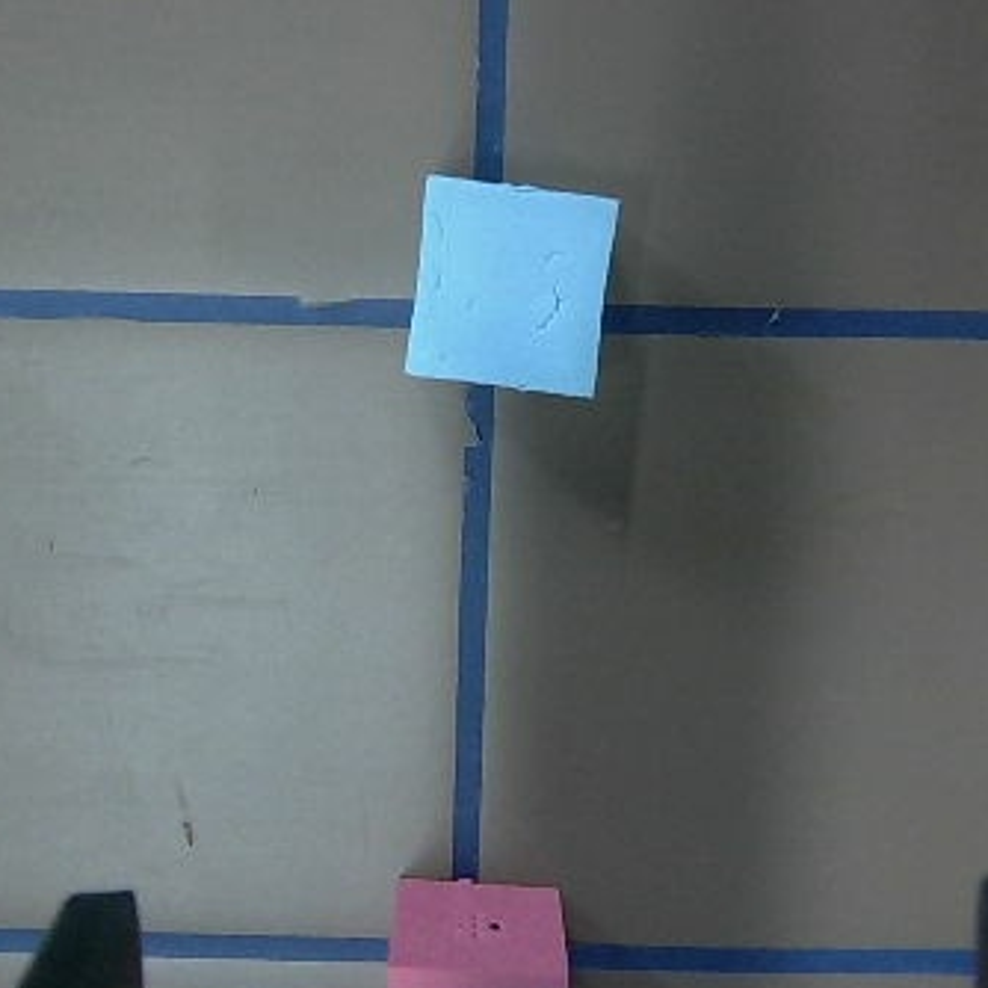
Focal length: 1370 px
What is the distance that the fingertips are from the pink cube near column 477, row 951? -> roughly 325 millimeters
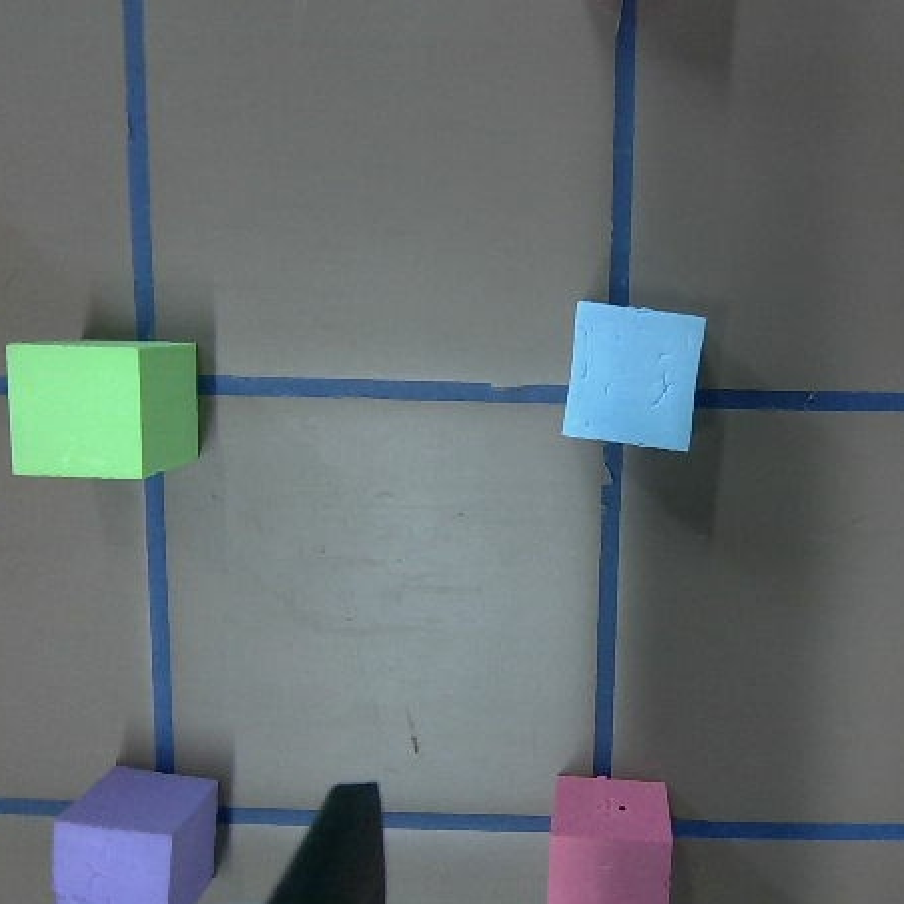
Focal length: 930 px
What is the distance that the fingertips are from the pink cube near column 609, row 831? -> roughly 319 millimeters
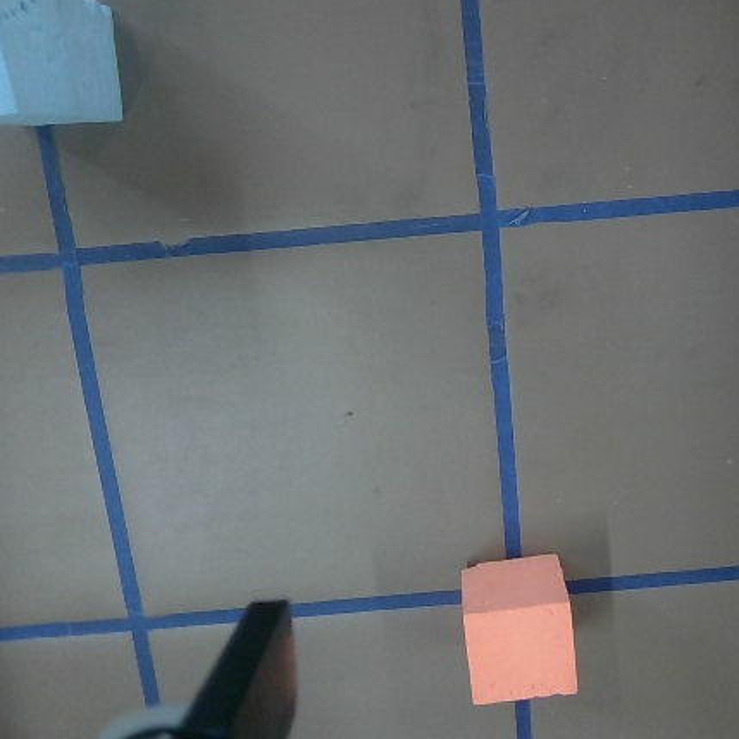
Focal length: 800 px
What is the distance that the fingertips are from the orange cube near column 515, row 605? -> roughly 309 millimeters
